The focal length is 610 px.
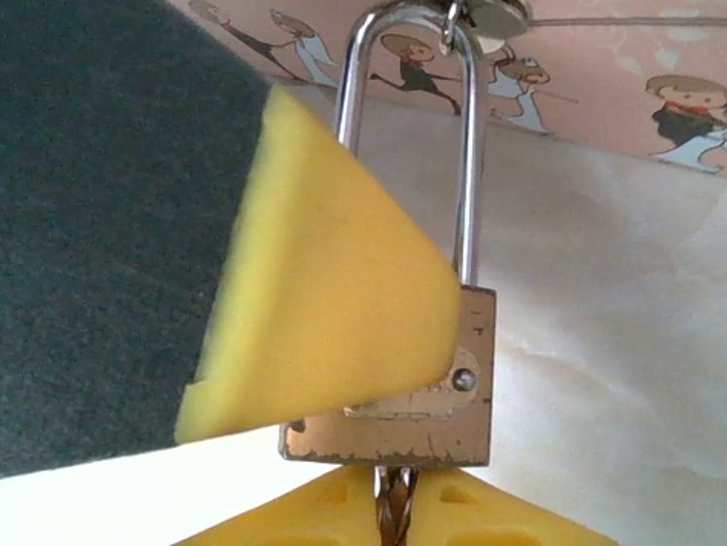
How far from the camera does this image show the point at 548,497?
0.421 ft

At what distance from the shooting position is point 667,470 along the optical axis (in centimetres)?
12.0

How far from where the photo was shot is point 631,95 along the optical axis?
11.2 cm

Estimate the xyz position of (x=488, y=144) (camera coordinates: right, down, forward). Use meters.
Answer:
(0.032, -0.033, 0.153)

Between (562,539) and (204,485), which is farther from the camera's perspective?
(204,485)

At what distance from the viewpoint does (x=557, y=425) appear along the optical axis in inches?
5.15

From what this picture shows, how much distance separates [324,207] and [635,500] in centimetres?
10.0

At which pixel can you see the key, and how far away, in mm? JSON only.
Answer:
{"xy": [391, 517], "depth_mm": 85}

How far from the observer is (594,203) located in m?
0.139

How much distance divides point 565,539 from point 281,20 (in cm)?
12.3

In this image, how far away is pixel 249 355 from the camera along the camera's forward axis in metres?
0.058

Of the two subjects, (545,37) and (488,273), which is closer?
(545,37)

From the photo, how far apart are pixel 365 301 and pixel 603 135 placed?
9.2 cm

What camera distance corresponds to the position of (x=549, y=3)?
0.094 metres

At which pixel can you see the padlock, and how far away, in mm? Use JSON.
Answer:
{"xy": [391, 425], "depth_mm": 81}

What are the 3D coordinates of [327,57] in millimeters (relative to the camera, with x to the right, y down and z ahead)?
(-9, -55, 154)

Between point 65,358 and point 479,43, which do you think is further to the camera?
point 479,43

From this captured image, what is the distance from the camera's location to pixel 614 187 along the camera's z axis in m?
0.138
